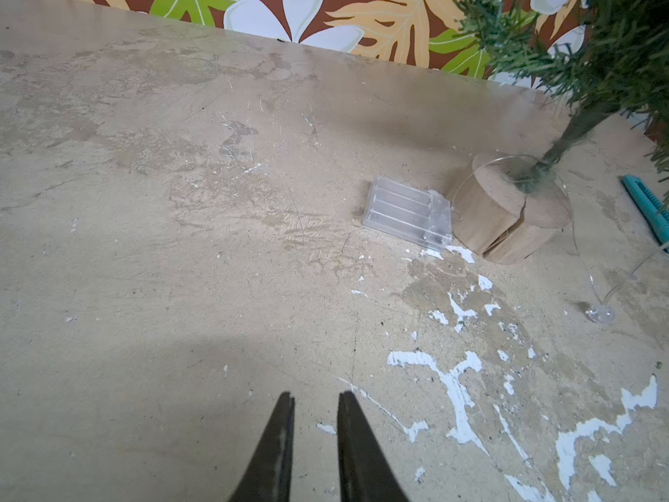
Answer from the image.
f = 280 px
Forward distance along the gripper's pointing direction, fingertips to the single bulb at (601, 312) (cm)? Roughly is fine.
roughly 14 centimetres
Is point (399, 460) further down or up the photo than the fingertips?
down
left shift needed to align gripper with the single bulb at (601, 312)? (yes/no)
no
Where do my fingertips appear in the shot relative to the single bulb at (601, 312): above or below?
below
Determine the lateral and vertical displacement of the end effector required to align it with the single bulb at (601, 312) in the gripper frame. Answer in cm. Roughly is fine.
26 centimetres right, 8 centimetres down
